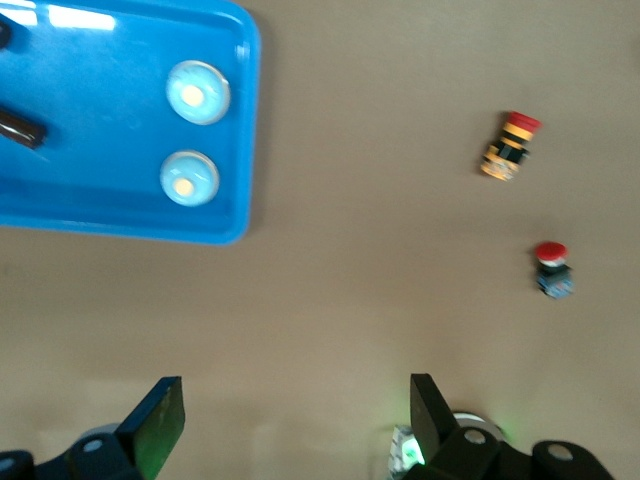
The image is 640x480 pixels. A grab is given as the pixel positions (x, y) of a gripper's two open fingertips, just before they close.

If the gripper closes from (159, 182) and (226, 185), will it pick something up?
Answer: Yes

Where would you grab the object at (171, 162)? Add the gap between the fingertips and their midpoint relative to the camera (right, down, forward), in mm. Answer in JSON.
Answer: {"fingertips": [[162, 150], [221, 200]], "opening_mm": 86, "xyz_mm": [-153, -77, 457]}

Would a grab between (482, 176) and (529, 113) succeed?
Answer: Yes

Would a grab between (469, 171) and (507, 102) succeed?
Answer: No

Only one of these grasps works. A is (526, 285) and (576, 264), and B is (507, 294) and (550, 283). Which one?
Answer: A

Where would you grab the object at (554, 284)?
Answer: [[529, 274], [570, 260]]

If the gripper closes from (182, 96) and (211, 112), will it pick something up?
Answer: No

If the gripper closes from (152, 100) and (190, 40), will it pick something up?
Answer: No

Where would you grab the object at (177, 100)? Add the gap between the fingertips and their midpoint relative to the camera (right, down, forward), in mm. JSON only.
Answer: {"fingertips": [[186, 52], [215, 130]], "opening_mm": 84, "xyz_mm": [-131, -162, 420]}

